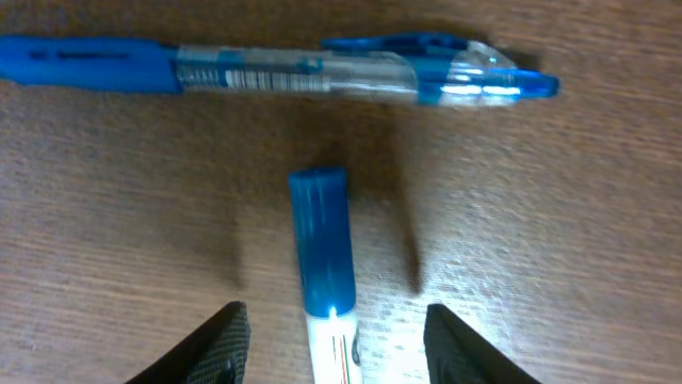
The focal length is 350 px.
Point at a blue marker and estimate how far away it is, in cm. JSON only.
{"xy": [318, 182], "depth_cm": 8.3}
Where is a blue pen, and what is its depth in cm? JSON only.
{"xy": [408, 68], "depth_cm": 7.8}
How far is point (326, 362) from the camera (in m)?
0.096
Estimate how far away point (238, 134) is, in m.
0.092
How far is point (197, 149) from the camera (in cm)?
9.3
